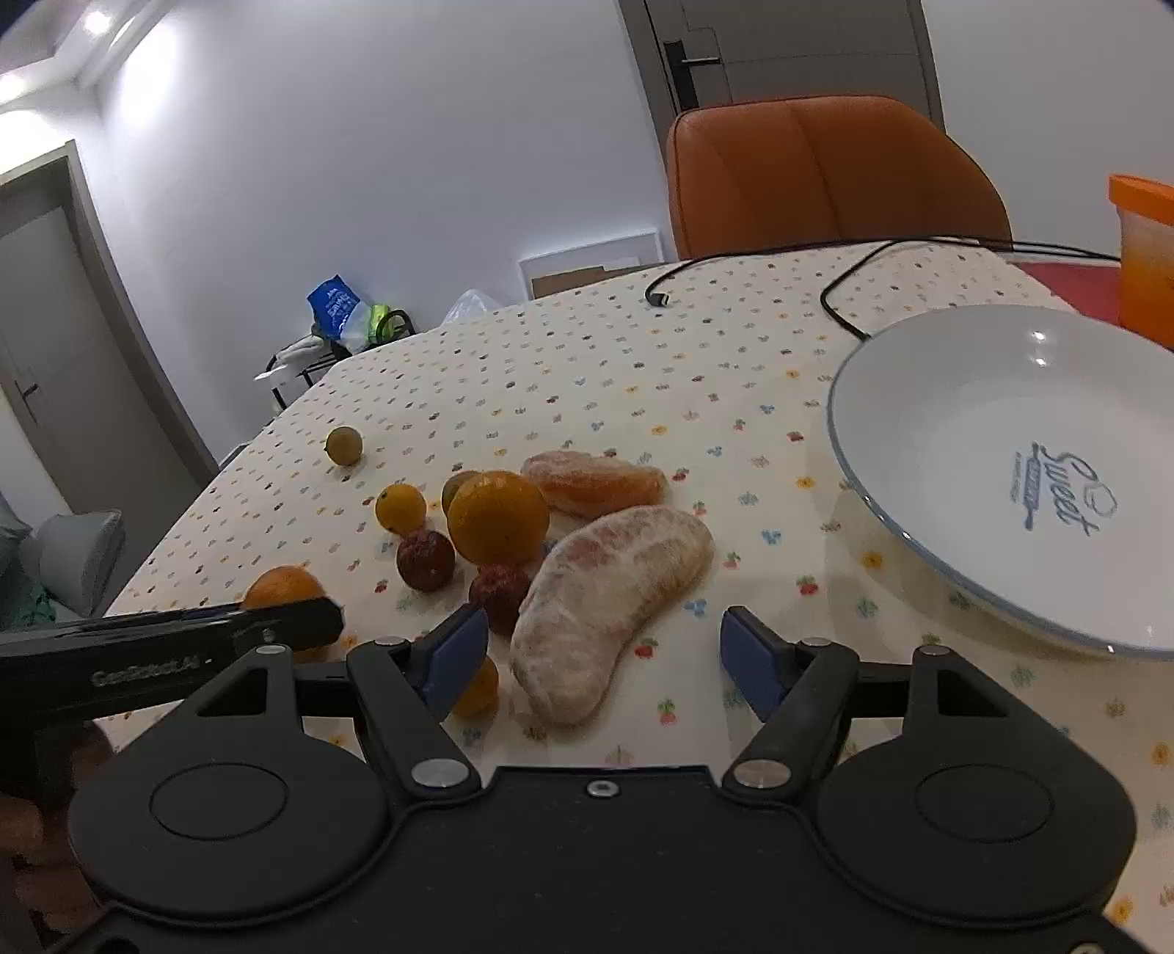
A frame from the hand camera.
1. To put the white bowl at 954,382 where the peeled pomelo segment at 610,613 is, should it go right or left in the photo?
left
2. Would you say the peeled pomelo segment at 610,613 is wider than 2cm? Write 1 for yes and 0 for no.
1
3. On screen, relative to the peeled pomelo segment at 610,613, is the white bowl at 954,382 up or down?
up
